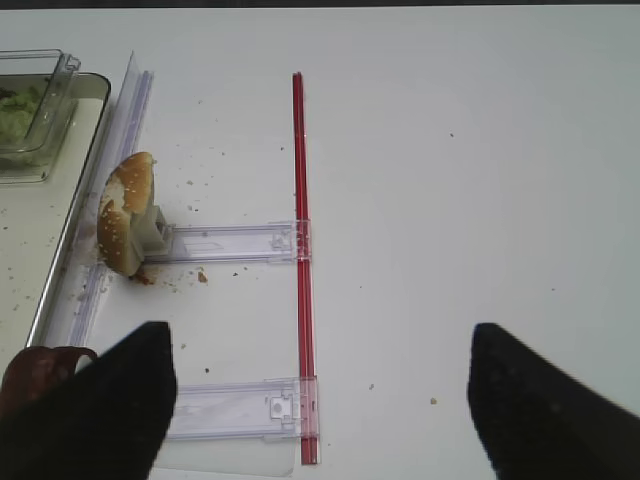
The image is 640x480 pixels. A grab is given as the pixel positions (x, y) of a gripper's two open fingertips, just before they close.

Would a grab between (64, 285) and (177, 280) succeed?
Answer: No

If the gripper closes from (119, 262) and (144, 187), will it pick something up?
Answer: No

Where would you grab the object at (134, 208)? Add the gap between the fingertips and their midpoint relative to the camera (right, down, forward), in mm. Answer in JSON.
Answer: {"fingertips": [[79, 207], [190, 225]], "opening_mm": 83, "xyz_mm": [-136, -6, 355]}

